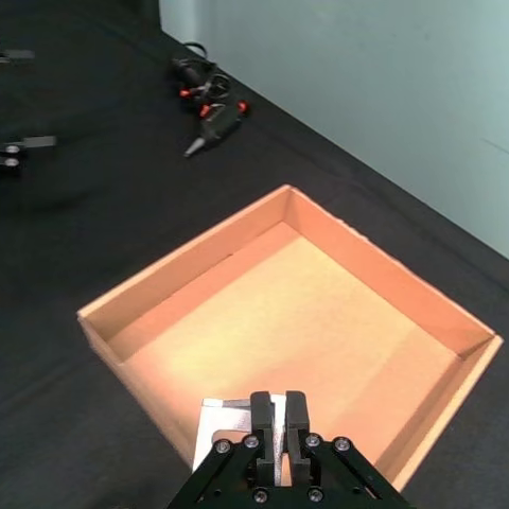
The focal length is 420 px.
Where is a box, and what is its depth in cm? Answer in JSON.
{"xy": [279, 301], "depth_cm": 32.9}
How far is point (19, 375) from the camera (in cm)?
27.3
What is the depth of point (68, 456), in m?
0.245
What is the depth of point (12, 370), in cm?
27.5
